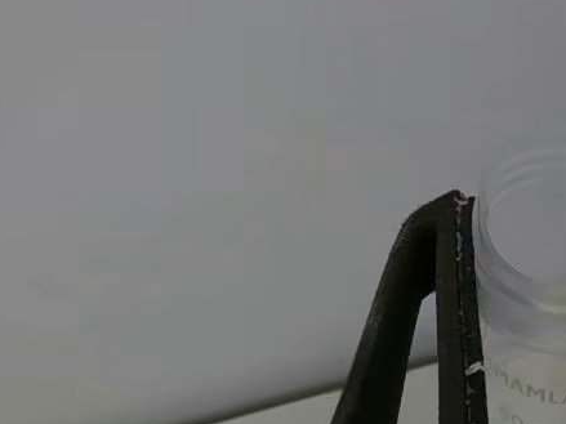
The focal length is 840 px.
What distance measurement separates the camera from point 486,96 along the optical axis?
1.090ft

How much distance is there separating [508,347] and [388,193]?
8.38 inches

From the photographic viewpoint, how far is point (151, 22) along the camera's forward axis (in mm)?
293

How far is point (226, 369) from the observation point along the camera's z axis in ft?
1.356

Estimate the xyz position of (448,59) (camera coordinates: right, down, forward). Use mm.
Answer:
(63, -58, 318)

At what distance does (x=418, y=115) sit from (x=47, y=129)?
132mm

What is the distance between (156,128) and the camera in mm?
321

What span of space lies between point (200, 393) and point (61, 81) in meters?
0.179

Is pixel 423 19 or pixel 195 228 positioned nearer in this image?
pixel 423 19

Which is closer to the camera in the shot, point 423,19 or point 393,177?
point 423,19

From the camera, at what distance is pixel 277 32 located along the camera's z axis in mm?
302

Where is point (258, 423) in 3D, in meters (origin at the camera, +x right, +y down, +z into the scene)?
(-0.010, 0.103, 0.419)

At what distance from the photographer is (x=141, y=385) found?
0.411m

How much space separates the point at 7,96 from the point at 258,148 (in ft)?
0.277

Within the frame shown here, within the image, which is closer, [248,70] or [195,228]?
[248,70]

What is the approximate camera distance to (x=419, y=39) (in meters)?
0.311

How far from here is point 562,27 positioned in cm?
31.6

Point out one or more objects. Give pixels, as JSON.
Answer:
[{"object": "nearly empty clear test tube", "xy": [564, 398]}]
